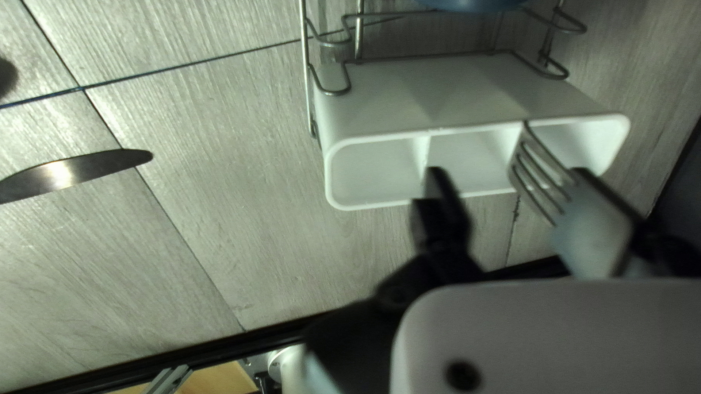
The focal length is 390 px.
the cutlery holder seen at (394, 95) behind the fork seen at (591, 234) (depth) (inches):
2.8
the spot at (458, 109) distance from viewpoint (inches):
7.6
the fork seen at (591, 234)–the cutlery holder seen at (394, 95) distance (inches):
4.5
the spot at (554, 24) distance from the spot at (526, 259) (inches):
10.9
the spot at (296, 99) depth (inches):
10.5
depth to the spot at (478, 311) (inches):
3.0
